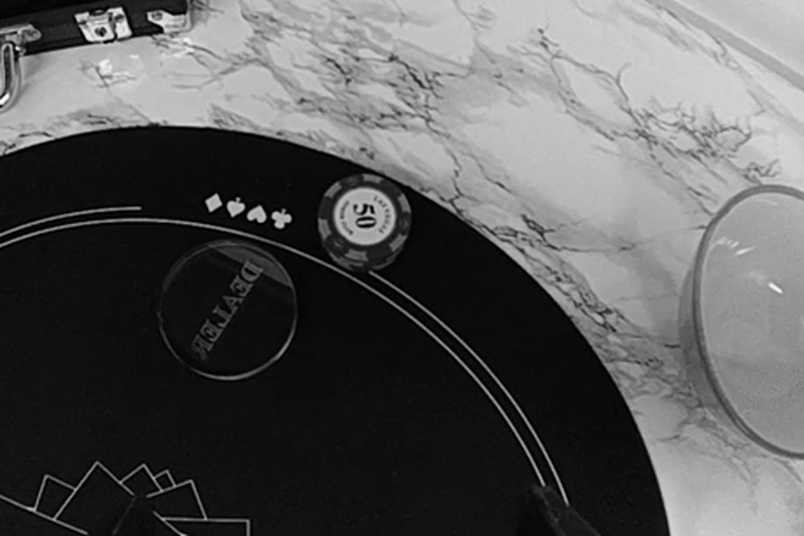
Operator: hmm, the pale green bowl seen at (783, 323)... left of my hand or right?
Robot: Right
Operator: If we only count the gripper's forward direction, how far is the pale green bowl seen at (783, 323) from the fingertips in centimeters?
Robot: 12.7 cm
